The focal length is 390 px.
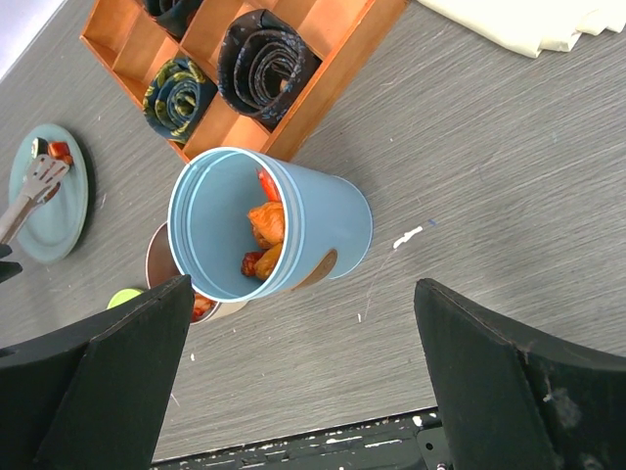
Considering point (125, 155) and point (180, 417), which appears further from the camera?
point (125, 155)

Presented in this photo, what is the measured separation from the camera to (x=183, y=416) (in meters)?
0.496

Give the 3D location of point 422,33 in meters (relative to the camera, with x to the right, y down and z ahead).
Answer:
(0.103, -0.186, 0.344)

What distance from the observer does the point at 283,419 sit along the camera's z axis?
1.388 ft

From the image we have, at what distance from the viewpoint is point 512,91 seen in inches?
12.26

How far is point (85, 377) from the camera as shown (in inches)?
3.18

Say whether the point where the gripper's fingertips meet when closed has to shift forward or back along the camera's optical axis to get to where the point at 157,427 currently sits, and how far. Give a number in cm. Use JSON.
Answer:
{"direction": "back", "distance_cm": 3.1}

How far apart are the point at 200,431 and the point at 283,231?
1.058 ft

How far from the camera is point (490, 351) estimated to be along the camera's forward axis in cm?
8.6

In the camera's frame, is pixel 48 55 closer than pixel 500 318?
No

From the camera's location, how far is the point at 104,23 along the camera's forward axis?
0.508 metres

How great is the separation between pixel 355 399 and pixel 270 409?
10.7 cm

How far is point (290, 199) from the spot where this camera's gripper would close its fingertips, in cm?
10.4

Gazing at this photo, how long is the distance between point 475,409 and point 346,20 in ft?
1.248

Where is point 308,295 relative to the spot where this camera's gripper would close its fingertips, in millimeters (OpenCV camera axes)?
(3, 41, 256)

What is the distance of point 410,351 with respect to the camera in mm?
355

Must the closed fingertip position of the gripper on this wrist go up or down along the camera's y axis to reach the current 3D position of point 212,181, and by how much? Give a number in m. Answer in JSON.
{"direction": "up", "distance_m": 0.062}

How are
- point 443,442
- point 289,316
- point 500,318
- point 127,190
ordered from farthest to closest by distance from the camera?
point 127,190, point 289,316, point 443,442, point 500,318

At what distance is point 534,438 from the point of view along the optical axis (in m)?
0.070

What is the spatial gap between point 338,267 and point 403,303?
74 millimetres

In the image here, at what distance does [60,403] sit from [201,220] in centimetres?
23.6

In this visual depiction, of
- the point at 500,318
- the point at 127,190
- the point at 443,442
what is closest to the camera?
the point at 500,318

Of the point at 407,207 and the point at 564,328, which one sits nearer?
the point at 564,328

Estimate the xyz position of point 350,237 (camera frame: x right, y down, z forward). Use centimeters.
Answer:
(3.6, -0.2, 32.4)

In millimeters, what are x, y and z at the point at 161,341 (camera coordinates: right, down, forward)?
(-46, 32, 120)

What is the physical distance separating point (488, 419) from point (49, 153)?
26.55 inches

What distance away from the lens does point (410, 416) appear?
1.173ft
